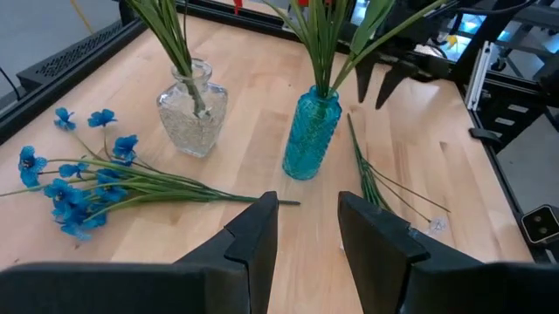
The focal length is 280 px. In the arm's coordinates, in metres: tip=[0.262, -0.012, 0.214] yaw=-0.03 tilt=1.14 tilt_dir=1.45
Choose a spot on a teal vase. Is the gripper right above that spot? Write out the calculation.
Teal vase: pixel (312, 131)
Going straight down, the gripper lands: below the image
Offset right in the image ~ 0.050 m
Offset up in the image ~ 0.205 m
Image right, in the arm's axes = (cos(yaw), sin(yaw)) = (cos(-0.03), sin(-0.03)) = (1.000, -0.030)
Image up, in the arm's axes = (-sin(yaw), cos(yaw)) = (0.030, 1.000)
Move = offset right * image right + offset up * image up = 0.050 * (1.000, -0.030) + 0.205 * (0.030, 1.000) = (0.056, 0.203) m
Goal = tip + move = (0.262, -0.012) + (0.056, 0.203) = (0.318, 0.191) m
Length of the move = sqrt(0.056**2 + 0.203**2) = 0.211 m
Lined up (within 0.02 m)? 0.211 >= 0.02, so no
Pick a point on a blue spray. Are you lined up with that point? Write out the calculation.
Blue spray: pixel (79, 178)
Going straight down, the gripper lands: below the image
Offset right in the image ~ -0.220 m
Offset up in the image ~ 0.158 m
Image right, in the arm's axes = (cos(yaw), sin(yaw)) = (cos(-0.03), sin(-0.03)) = (1.000, -0.030)
Image up, in the arm's axes = (-sin(yaw), cos(yaw)) = (0.030, 1.000)
Move = offset right * image right + offset up * image up = -0.220 * (1.000, -0.030) + 0.158 * (0.030, 1.000) = (-0.215, 0.165) m
Goal = tip + move = (0.262, -0.012) + (-0.215, 0.165) = (0.047, 0.153) m
Length of the move = sqrt((-0.215)**2 + 0.165**2) = 0.271 m
Lined up (within 0.02 m)? 0.271 >= 0.02, so no
